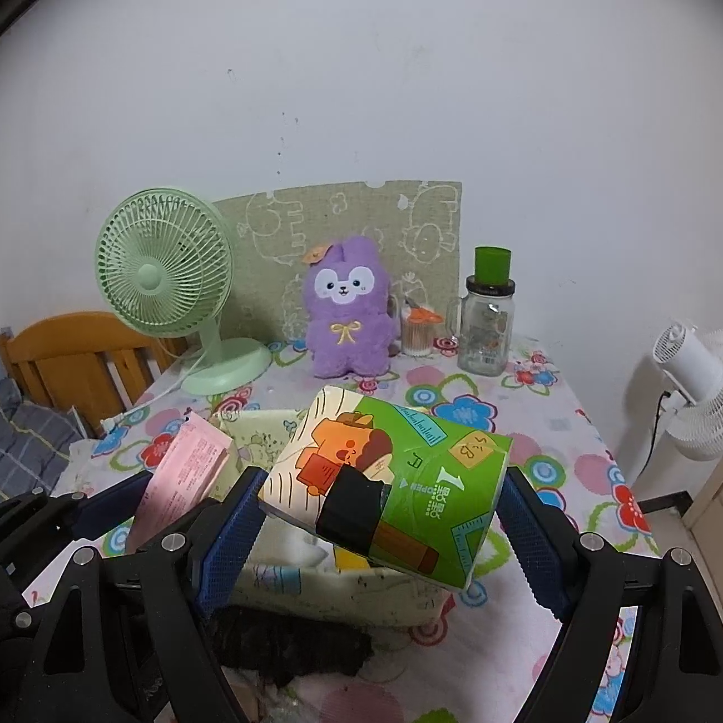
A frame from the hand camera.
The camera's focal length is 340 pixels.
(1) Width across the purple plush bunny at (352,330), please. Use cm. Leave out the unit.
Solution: 12.1
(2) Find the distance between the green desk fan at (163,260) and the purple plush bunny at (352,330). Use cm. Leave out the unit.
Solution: 28.1
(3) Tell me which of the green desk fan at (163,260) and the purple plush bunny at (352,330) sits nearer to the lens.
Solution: green desk fan
